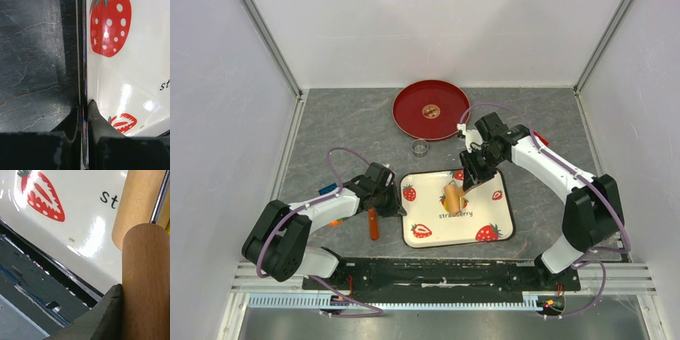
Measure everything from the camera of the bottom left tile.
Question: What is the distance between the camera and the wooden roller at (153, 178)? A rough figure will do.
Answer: Around 17cm.

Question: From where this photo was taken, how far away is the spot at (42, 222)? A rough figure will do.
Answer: The spot at (42, 222) sits about 33cm away.

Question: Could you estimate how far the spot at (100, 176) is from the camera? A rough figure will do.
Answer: Estimated at 26cm.

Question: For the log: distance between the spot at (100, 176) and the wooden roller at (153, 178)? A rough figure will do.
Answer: Roughly 9cm in a straight line.

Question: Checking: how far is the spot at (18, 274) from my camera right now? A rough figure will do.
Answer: 42cm or so.

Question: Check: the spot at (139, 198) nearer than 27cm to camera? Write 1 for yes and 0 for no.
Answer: 1

